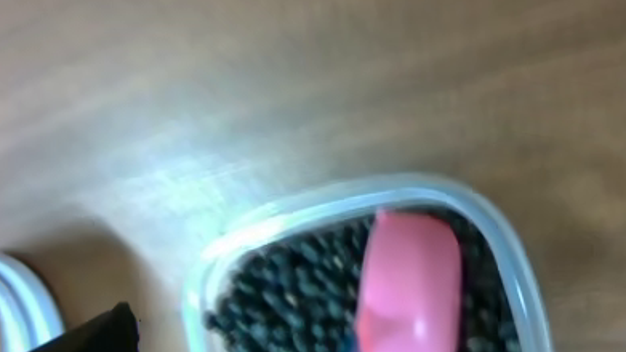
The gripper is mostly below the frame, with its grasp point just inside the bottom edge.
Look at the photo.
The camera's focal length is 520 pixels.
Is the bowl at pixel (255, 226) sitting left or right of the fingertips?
left
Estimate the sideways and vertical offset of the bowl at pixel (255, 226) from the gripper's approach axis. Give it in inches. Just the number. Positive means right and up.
-2.5, -2.4
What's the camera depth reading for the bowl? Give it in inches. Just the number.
9.4
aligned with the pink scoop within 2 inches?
no
